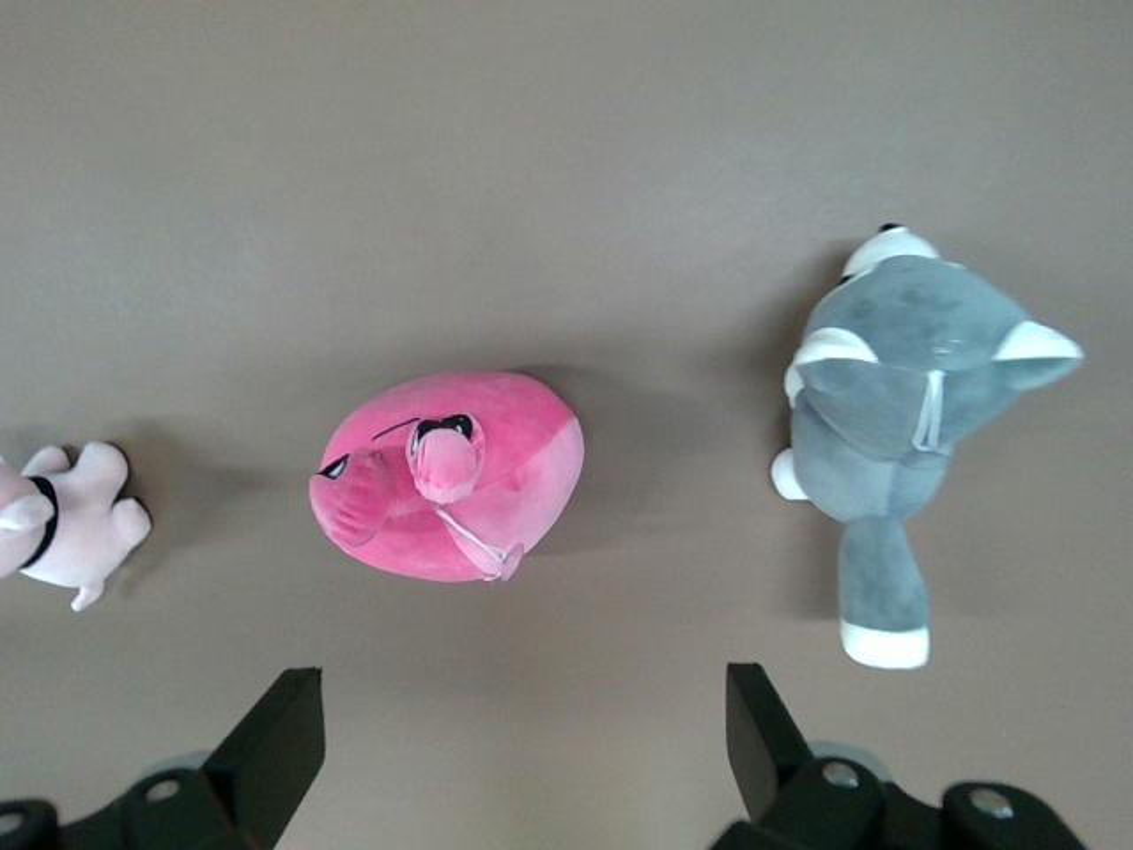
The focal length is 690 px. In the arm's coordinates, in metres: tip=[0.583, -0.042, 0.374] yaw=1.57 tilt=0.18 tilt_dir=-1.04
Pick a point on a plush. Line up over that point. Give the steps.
Plush: pixel (450, 473)
Where the gripper would land: (627, 404)
Gap right in the image ~ -0.082 m
Gap up in the image ~ -0.006 m
Image right, in the arm's axes = (cos(yaw), sin(yaw)) = (cos(1.57), sin(1.57)) = (0.001, 1.000)
Image up, in the arm's axes = (-sin(yaw), cos(yaw)) = (-1.000, 0.001)
Move = gap right * image right + gap up * image up = -0.082 * (0.001, 1.000) + (-0.006) * (-1.000, 0.001) = (0.006, -0.082) m
Target = tip + move = (0.583, -0.042) + (0.006, -0.082) = (0.589, -0.124) m
Length of the move = sqrt(0.006**2 + (-0.082)**2) = 0.082 m
Lined up before moving (within 0.02 m)? 0.082 >= 0.02, so no
